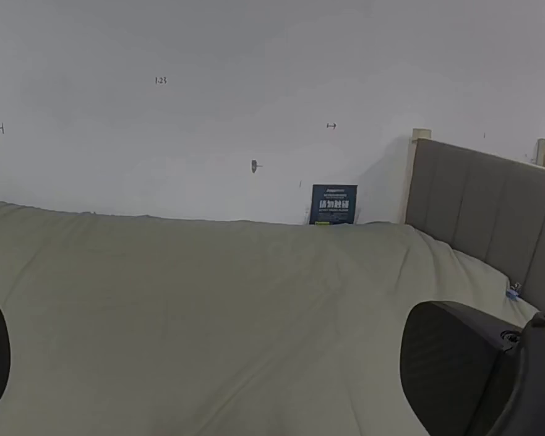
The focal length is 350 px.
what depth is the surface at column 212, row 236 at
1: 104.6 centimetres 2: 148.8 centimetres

1

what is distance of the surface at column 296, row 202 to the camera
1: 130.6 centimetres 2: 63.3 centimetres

1

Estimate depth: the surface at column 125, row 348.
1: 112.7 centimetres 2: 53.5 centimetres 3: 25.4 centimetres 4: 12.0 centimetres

2

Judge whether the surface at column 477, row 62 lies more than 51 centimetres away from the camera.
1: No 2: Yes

2

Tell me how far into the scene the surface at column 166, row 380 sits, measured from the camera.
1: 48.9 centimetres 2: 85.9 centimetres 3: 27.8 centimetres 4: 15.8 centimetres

1

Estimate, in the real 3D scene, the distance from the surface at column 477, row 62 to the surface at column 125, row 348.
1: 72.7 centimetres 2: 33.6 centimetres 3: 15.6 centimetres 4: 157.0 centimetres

4

